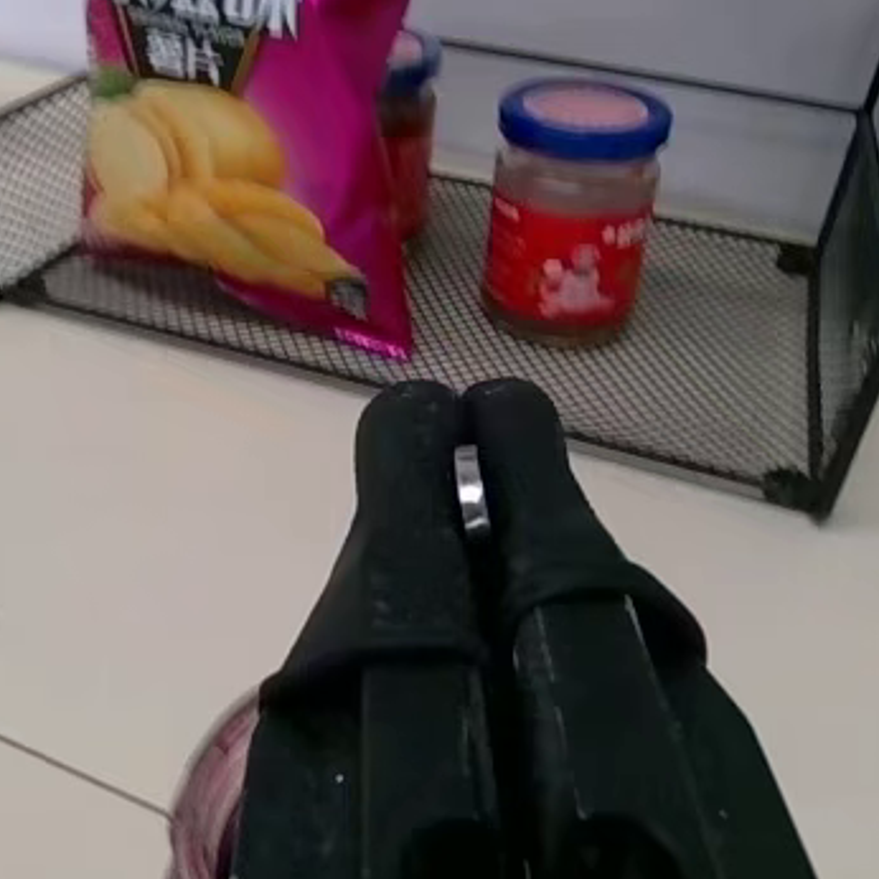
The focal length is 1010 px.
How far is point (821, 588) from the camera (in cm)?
28.0
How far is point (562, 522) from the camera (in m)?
0.08
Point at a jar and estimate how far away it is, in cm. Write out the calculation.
Location: (577, 166)
Endpoints: (544, 341), (591, 81)
Size in pixels = sqrt((591 - 544)**2 + (341 - 81)**2) = 264 px
Actual size ~ 9.6 cm
Depth = focal length * actual size / size in pixels = 1010 * 9.6 / 264 = 36.7 cm
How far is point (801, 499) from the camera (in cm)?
30.5
